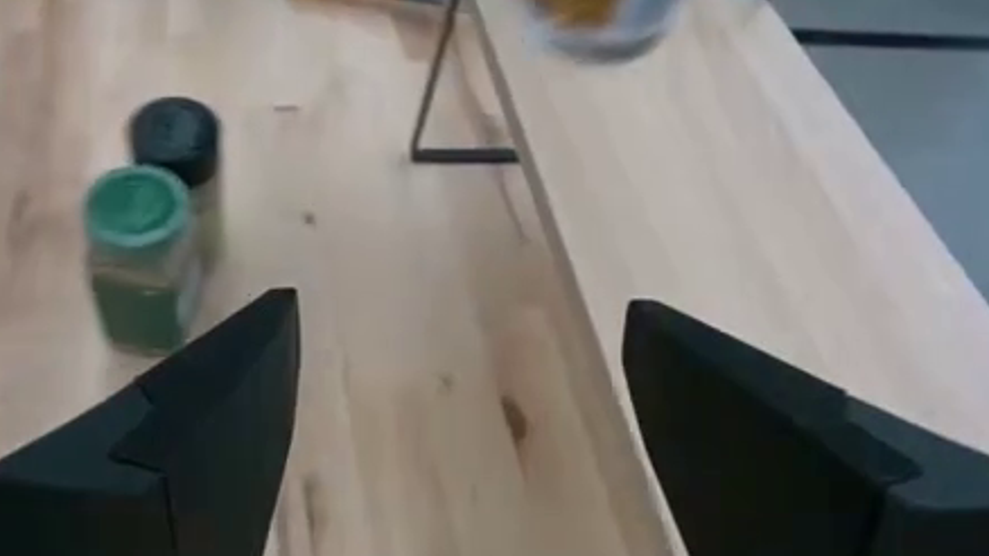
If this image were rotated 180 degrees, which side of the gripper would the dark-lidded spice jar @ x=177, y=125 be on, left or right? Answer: right
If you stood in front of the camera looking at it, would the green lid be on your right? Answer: yes
